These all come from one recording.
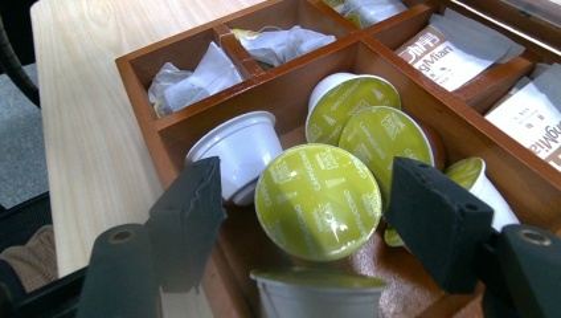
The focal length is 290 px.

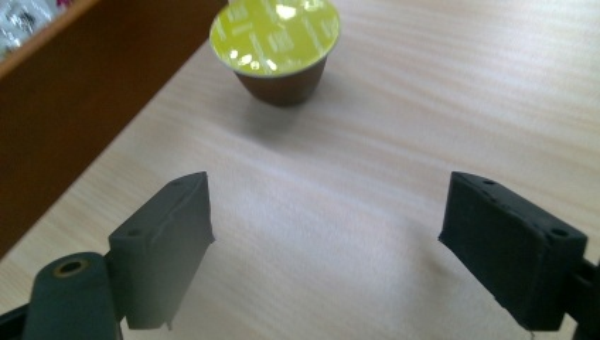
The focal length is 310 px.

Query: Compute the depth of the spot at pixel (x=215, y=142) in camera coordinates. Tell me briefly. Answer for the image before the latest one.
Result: I'd say 13.1 cm.
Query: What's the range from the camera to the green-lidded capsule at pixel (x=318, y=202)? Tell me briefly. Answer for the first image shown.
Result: Maybe 11.8 cm.
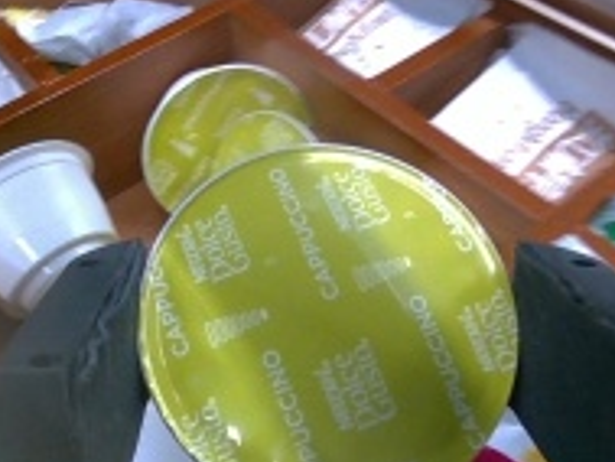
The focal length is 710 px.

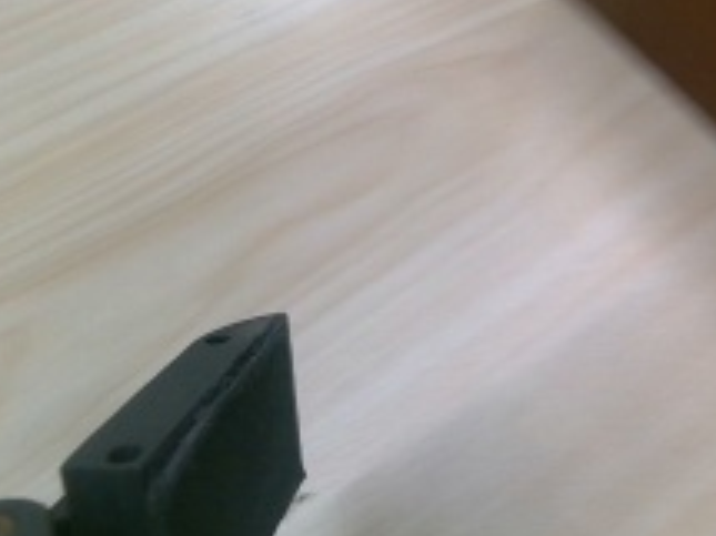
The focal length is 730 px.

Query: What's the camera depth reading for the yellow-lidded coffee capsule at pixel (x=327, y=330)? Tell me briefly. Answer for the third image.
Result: It's roughly 8.8 cm from the lens.
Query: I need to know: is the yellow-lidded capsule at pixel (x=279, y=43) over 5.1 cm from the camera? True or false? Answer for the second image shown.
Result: true
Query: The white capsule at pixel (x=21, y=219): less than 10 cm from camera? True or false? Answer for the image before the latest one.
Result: false
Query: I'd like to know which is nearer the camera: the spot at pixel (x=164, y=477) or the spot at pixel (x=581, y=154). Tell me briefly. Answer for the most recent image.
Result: It's the spot at pixel (x=164, y=477).
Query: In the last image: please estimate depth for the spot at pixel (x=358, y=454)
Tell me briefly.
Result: I'd estimate 13.9 cm.
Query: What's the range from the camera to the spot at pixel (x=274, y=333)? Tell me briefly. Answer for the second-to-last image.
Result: Roughly 8.8 cm from the viewpoint.
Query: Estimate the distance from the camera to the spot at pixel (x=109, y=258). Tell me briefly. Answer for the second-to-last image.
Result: Estimated at 9.1 cm.
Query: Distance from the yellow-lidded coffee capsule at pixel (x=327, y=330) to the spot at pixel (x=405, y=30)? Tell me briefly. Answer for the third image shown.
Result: Estimated: 17.0 cm.
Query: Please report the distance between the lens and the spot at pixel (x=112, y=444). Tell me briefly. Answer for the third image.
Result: Maybe 7.8 cm.
